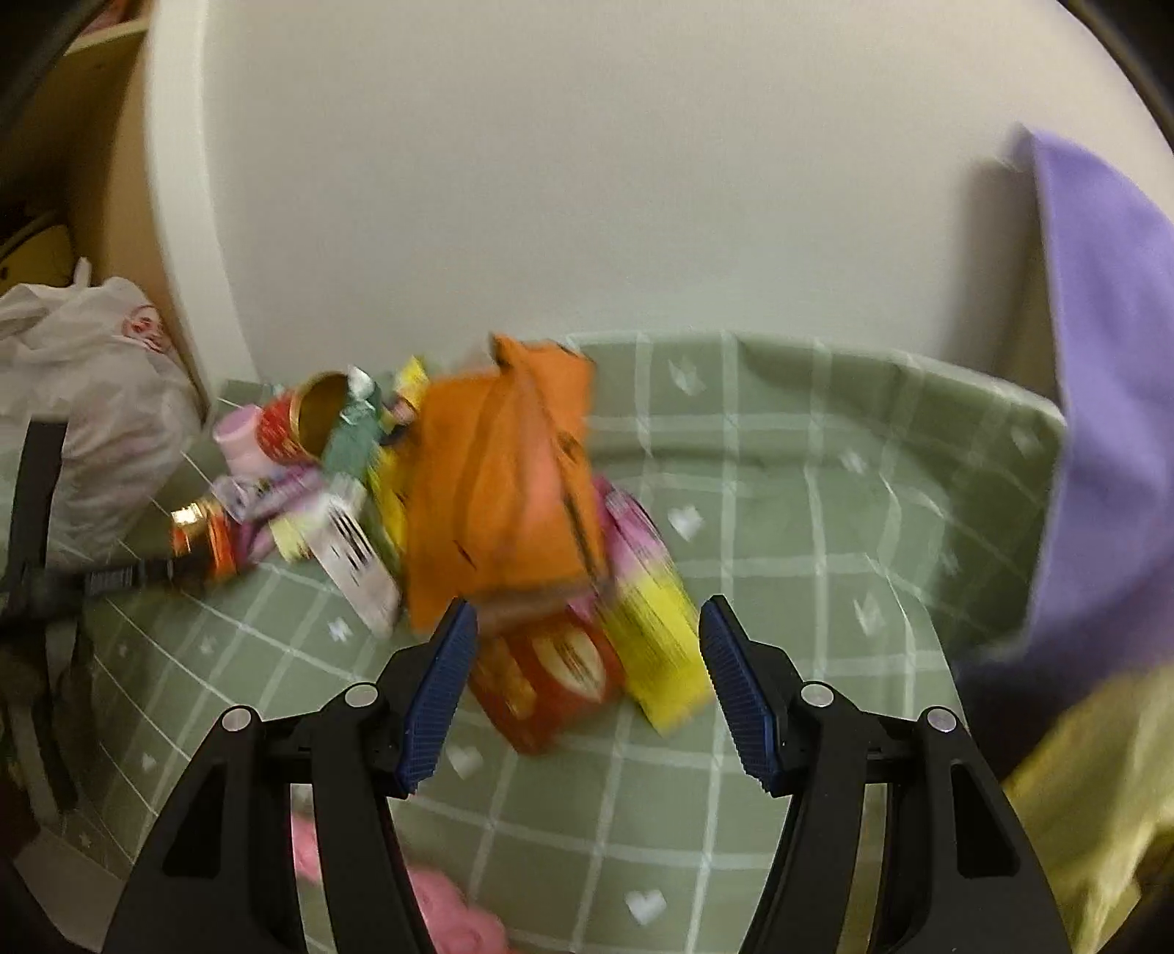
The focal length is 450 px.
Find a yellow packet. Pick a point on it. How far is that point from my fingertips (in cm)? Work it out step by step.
Where the fingertips would meet: at (591, 618), depth ≈ 12.9 cm
Yellow packet: at (656, 638), depth ≈ 19.6 cm
Ahead = object depth − fingertip depth = 19.6 − 12.9 = 6.7 cm
Right of the fingertips ≈ 3.0 cm
Down from the fingertips ≈ 2.9 cm
Distance = √(ahead² + right² + down²) = √(6.7² + 3.0² + 2.9²) = 7.9 cm
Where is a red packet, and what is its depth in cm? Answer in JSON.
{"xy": [547, 678], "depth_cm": 18.4}
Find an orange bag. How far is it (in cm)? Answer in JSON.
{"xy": [507, 483], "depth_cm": 18.6}
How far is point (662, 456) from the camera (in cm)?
24.8
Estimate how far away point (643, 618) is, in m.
0.200
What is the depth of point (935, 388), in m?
0.163
